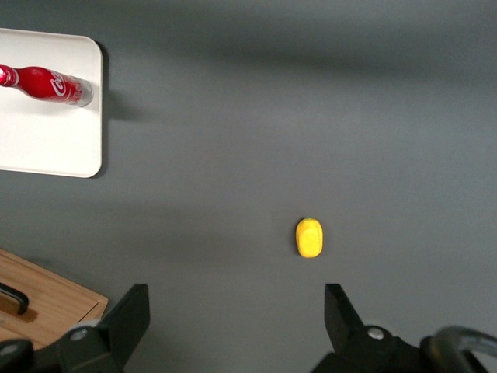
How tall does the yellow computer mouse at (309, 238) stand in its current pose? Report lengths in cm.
Its top is 4.1 centimetres up.
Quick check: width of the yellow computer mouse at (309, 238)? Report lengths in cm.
5.1 centimetres, roughly.
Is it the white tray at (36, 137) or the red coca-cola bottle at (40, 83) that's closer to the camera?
Closer: the red coca-cola bottle
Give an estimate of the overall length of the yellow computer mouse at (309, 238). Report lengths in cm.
7.6 centimetres.
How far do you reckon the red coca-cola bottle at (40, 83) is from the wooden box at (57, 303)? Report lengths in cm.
My estimate is 40.4 centimetres.
